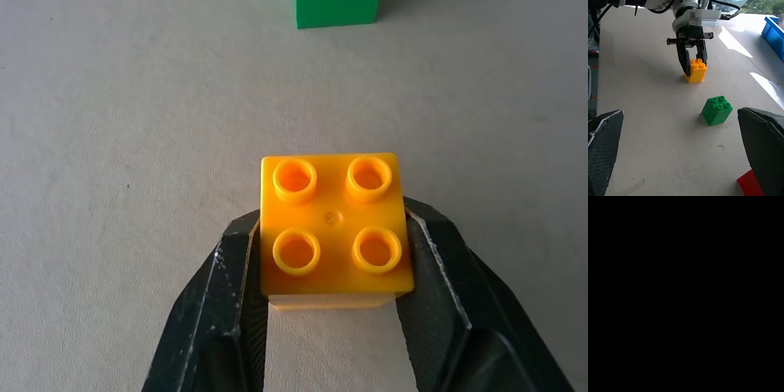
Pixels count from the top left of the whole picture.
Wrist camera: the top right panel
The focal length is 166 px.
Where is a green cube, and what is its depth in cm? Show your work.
Position in the image: (716, 110)
Edge pixels: (704, 118), (728, 102)
Size in the image = √((728 − 704)² + (118 − 102)²) = 29 px
Physical size ≈ 4.5 cm
Distance from the camera = focal length × physical size ÷ size in the image = 166 × 4.5 ÷ 29 = 25.8 cm
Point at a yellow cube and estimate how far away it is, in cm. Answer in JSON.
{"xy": [696, 70], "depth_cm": 30.6}
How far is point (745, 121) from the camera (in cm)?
9.1
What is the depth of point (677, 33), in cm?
31.9
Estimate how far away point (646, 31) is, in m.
0.440
